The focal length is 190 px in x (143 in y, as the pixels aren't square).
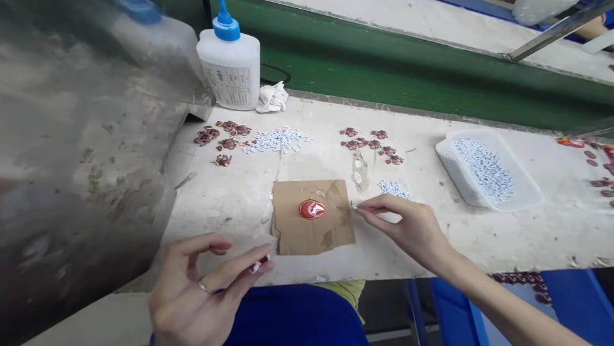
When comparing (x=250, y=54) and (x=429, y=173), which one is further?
(x=429, y=173)

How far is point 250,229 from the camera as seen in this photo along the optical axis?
30.0cm

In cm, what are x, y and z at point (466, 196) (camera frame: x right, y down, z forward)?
(32.0, 5.9, 40.4)

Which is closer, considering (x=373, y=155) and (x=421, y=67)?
(x=373, y=155)

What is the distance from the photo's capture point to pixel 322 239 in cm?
31.8

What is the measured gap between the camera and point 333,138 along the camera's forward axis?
1.243 ft

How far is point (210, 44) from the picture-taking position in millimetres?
195

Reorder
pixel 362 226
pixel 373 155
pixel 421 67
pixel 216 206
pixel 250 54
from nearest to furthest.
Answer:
pixel 250 54 < pixel 216 206 < pixel 362 226 < pixel 373 155 < pixel 421 67

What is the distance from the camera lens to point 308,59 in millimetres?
428

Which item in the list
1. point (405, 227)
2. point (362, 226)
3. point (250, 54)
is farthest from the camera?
point (362, 226)

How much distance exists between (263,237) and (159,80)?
0.28 meters

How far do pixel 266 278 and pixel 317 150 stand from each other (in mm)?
266

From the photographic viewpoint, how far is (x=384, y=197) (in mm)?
280

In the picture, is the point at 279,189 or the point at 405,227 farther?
the point at 279,189

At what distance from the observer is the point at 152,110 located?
0.16 m

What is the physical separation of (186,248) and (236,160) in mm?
184

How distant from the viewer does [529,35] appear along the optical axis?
77.0 cm

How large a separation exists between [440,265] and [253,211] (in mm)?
248

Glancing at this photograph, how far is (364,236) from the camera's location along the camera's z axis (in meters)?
0.33

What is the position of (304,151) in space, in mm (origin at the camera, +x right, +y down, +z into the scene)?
(-5, -55, 355)

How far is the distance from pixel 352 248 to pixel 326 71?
48.2 centimetres

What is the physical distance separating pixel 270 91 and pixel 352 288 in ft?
1.88

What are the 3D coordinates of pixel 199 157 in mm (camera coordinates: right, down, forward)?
(-172, -34, 307)
